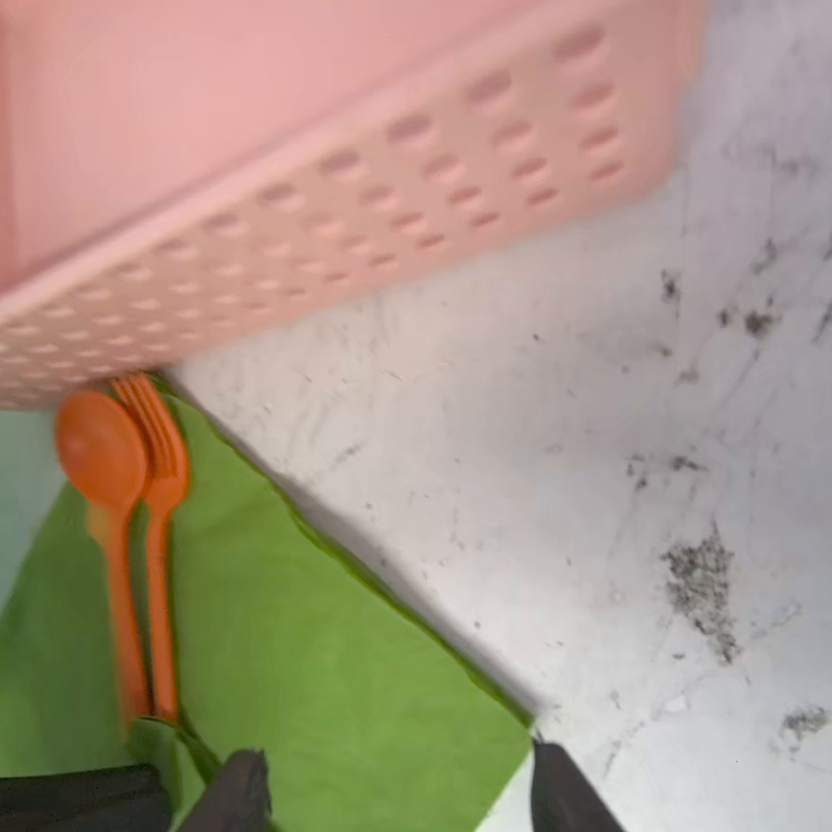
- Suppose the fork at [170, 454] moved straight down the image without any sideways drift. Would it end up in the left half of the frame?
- yes
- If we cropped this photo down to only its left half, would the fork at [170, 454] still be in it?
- yes
